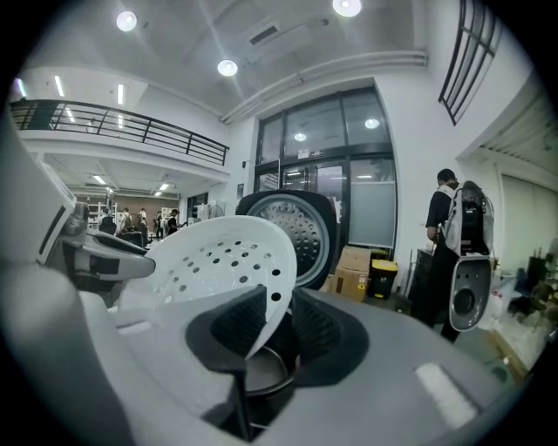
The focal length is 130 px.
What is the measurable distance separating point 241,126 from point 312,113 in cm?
237.8

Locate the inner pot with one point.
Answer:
(261,370)

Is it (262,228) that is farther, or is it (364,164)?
(364,164)

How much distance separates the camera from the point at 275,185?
11.218ft

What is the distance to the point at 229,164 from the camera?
158.49 inches

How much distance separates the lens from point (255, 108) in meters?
3.277

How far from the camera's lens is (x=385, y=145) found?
1900 millimetres

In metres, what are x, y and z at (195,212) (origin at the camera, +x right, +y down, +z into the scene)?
(-4.091, -0.548, 5.705)

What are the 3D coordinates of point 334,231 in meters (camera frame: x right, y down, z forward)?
(0.107, 0.016, 0.250)

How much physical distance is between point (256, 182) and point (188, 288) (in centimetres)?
392.3

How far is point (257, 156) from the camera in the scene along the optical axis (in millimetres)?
3723

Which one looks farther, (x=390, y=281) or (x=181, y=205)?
(x=181, y=205)

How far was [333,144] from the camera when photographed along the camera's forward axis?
2527 mm

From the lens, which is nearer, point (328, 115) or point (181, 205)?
point (328, 115)

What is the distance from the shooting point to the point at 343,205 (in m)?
2.454

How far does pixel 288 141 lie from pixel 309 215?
3.620 m

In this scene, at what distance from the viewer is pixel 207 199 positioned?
203.34 inches

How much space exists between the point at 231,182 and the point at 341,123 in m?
3.465
